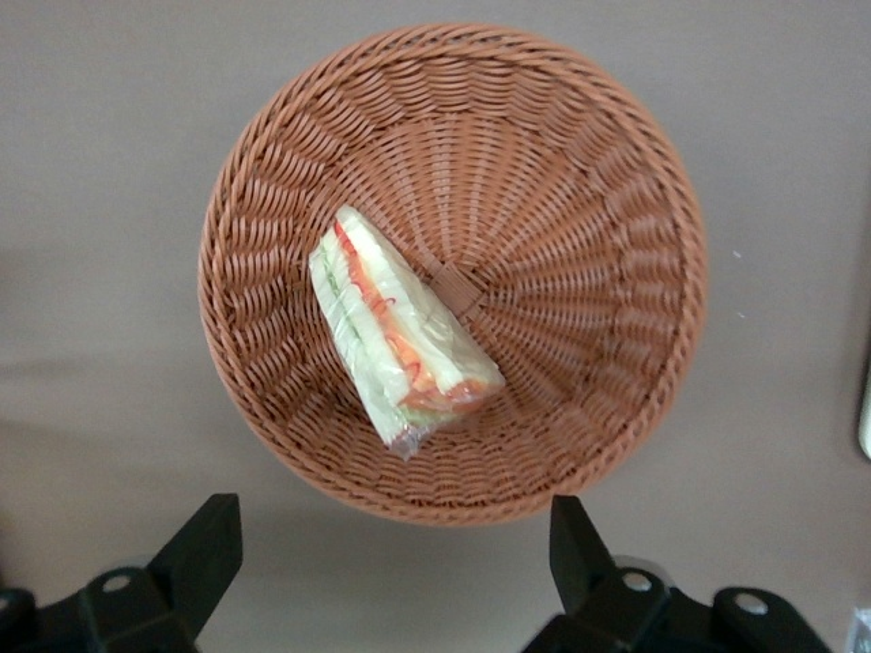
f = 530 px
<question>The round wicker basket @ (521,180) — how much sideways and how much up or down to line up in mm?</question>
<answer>64 right and 118 up</answer>
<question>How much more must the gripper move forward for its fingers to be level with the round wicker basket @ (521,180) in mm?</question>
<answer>185</answer>
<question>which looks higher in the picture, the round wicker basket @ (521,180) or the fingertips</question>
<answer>the round wicker basket @ (521,180)</answer>
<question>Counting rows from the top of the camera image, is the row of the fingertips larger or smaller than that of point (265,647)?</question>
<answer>smaller</answer>
